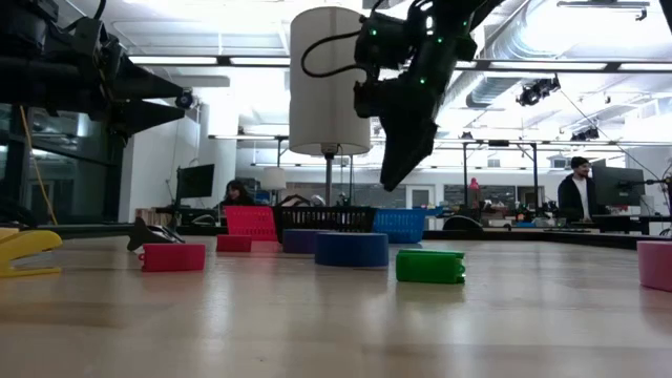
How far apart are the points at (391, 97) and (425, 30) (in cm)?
16.4
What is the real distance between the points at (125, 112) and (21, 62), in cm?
11.0
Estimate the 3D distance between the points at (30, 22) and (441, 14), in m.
0.481
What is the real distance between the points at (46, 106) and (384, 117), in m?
0.391
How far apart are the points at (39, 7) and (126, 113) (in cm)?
14.1
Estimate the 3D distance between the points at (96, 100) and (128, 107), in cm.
3.7
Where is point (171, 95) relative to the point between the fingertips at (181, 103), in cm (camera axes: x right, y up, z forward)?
0.2, 0.3, -3.1
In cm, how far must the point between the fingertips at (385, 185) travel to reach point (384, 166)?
3.3
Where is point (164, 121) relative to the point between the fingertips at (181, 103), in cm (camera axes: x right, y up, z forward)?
-2.8, -2.1, 1.1
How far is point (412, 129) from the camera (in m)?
0.394
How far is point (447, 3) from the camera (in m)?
0.421
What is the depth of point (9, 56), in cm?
37.5
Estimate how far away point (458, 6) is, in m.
0.421
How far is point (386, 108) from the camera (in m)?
0.457
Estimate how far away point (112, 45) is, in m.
0.439
